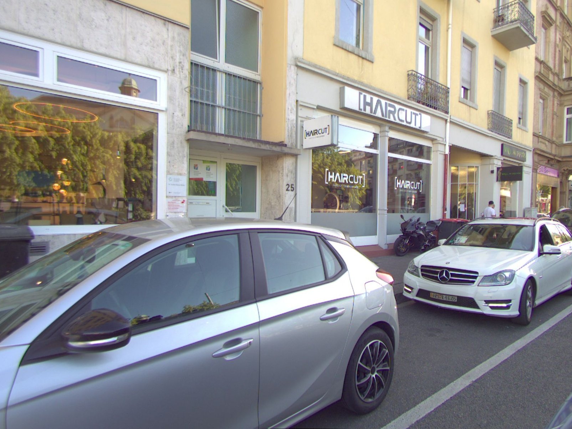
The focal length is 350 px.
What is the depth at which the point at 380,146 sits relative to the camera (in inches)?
394

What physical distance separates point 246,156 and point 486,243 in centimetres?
514

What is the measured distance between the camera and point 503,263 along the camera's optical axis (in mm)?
4730

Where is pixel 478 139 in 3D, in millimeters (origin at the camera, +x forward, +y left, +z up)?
(13452, -7492, 2821)

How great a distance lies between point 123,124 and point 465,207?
13402 millimetres

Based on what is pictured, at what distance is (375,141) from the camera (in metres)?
10.1

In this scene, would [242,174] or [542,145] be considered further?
[542,145]

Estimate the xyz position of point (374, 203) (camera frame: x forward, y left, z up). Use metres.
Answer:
(10.26, -2.58, 0.31)

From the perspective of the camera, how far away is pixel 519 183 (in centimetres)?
1714

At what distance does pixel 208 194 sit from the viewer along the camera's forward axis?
7529 millimetres

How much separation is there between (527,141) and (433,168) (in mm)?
8675

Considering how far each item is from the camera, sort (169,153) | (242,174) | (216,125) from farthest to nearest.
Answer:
(242,174) → (216,125) → (169,153)

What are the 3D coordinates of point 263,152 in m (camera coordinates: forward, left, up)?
(7.91, 0.50, 1.33)

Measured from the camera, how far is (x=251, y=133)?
8.12 m

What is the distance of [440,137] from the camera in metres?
11.6

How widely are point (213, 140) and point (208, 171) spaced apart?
3.71ft

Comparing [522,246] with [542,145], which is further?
[542,145]

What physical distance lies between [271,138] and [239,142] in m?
1.38

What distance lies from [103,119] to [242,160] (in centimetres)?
448

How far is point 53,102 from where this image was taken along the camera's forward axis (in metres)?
5.92

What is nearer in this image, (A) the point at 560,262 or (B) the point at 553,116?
(A) the point at 560,262

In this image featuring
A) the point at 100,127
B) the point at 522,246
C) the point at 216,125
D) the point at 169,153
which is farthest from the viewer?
the point at 100,127

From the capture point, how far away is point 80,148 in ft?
49.0
